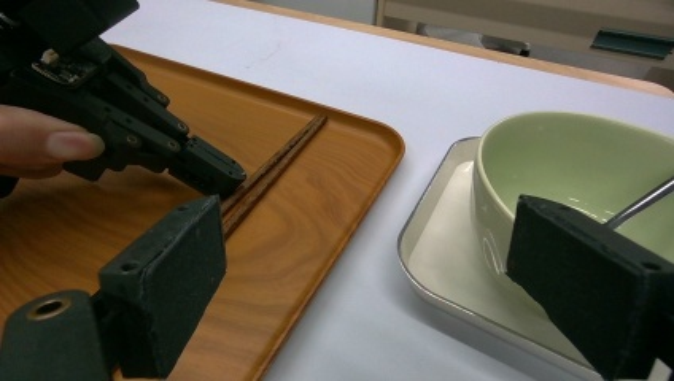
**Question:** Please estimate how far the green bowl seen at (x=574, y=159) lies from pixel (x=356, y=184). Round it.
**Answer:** About 5 inches apart.

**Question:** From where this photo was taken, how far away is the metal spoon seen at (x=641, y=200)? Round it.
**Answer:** Close to 7 inches.

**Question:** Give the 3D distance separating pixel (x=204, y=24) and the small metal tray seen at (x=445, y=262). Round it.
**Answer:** Roughly 18 inches.

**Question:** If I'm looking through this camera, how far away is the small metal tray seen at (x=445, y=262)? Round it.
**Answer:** Somewhere near 8 inches.

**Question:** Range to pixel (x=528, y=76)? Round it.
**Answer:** Approximately 15 inches.

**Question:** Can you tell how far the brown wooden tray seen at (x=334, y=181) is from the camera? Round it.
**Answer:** That's 9 inches.

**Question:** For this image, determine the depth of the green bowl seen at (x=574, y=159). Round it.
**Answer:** 8 inches or so.

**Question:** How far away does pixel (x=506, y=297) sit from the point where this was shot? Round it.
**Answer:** I'd say 7 inches.

